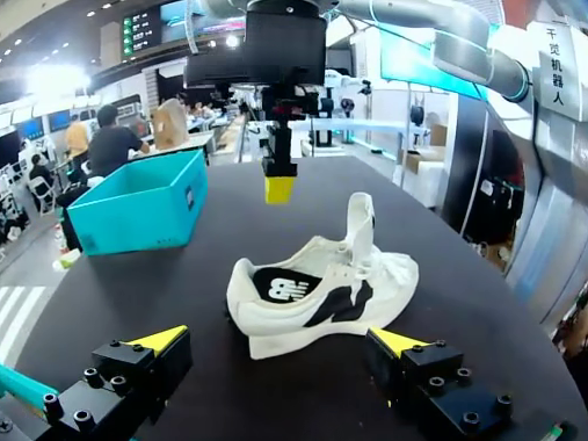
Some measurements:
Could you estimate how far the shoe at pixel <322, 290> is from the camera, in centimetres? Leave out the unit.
26
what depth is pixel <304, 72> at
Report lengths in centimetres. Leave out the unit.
16
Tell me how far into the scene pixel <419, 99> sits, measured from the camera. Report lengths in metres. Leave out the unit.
3.13
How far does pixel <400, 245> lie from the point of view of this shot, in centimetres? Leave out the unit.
49
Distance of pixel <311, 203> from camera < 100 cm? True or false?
True.
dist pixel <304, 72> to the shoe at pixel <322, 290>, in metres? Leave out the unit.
0.21
